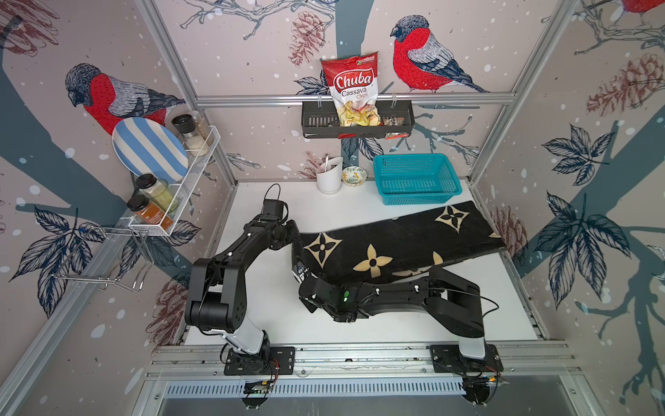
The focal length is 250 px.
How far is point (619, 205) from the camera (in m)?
0.623
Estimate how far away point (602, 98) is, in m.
0.650
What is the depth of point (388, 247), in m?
0.971
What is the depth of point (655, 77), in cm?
54.4
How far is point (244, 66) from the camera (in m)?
0.883
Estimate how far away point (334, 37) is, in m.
0.828
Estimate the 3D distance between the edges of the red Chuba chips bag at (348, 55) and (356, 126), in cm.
21.8
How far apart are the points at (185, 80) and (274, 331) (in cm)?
90.1
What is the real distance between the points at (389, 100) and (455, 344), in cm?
84.8
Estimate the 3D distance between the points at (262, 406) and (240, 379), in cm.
9.7
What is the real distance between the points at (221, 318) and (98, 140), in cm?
54.3
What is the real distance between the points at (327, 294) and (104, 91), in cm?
74.7
